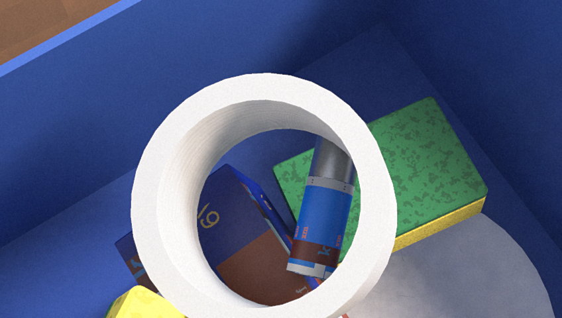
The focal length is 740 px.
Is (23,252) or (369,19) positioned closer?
(23,252)

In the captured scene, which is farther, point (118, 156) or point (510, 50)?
point (118, 156)

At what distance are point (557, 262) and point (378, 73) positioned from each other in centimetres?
15.7

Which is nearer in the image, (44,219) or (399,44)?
(44,219)

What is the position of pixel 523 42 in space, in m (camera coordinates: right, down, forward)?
(0.117, -0.056, 0.356)

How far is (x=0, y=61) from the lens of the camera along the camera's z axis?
46.7 centimetres

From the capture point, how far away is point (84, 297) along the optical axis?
0.42 meters

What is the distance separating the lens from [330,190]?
31.2cm

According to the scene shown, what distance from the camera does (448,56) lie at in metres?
0.43

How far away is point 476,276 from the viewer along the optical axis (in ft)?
1.39

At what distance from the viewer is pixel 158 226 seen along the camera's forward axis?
0.27 meters

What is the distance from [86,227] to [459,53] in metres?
0.24

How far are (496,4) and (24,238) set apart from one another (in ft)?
0.95

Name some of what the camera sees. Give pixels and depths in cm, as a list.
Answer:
- battery (323, 212): 31.1 cm

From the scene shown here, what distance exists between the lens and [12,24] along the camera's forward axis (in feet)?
1.56

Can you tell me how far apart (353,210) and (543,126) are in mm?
110

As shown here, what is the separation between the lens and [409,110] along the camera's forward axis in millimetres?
378

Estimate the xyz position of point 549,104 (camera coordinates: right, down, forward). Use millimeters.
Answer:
(133, -27, 366)
